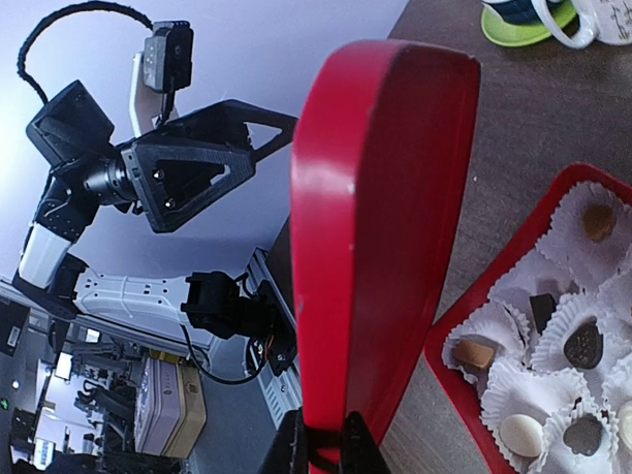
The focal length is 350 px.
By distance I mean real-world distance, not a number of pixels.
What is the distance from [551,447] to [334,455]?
0.189 m

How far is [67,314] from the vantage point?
0.447m

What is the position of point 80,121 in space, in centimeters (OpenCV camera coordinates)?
(-19.4, -9.5, 23.3)

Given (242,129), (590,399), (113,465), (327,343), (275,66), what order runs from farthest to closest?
(113,465), (275,66), (242,129), (590,399), (327,343)

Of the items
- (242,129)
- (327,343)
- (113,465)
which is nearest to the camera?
(327,343)

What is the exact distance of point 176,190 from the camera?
8.56 inches

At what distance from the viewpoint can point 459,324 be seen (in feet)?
0.843

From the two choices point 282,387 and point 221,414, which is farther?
point 221,414

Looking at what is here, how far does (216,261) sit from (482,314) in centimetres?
59.3

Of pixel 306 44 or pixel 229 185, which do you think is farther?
pixel 306 44

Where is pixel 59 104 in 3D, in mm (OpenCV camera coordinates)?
(-204, -105, 213)

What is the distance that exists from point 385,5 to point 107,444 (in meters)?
3.706

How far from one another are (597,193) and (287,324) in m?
0.436

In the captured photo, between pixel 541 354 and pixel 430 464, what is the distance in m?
0.142

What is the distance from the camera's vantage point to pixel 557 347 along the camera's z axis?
0.193 meters

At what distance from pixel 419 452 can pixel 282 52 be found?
660 mm

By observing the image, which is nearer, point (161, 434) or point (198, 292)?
point (198, 292)

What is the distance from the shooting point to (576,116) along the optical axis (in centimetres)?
24.4

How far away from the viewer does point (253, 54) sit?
1.921 ft

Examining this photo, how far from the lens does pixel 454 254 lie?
32.2cm

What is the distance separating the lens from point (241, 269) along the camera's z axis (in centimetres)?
75.6

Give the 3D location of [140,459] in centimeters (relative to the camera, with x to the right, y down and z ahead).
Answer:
(-162.9, 205.5, 251.8)

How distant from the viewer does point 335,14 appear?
604 mm
